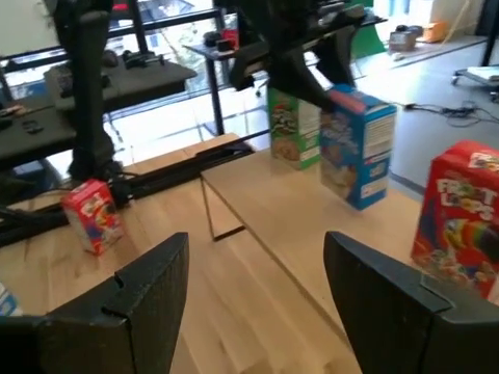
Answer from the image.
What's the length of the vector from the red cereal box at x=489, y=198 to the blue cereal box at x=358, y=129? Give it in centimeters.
12.8 centimeters or so.
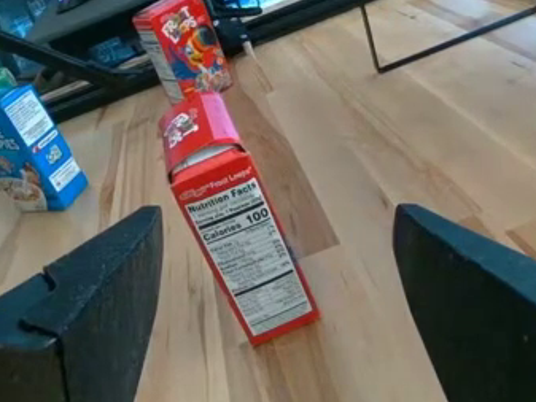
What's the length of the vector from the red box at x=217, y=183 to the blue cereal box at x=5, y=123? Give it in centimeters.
30.9 centimeters or so.
